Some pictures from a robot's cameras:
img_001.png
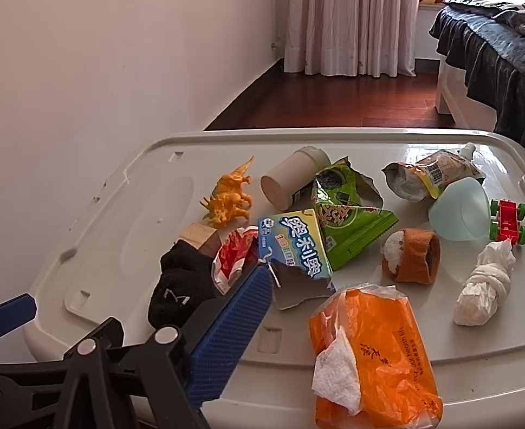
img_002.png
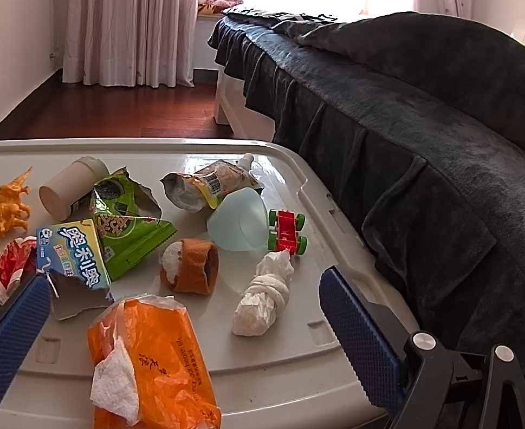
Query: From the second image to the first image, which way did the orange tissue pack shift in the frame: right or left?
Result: Right.
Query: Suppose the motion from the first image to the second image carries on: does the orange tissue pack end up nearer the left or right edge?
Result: Left.
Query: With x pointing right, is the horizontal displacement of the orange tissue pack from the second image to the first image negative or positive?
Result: Positive.
